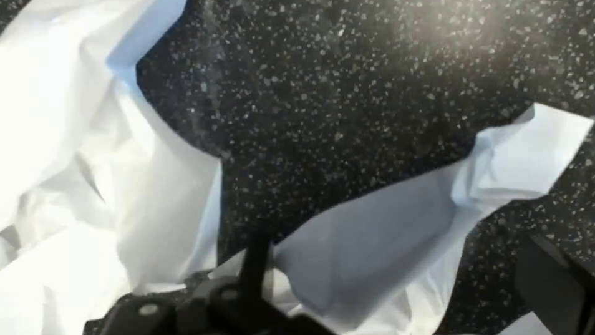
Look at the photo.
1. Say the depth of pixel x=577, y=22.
Roughly 6.9 inches from the viewpoint.
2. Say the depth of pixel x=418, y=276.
Roughly 7.4 inches from the viewpoint.
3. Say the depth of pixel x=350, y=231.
Roughly 7.8 inches from the viewpoint.
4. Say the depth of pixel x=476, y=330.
Roughly 8.0 inches from the viewpoint.
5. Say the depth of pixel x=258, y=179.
Roughly 8.3 inches from the viewpoint.
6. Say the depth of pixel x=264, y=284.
Roughly 4.9 inches from the viewpoint.
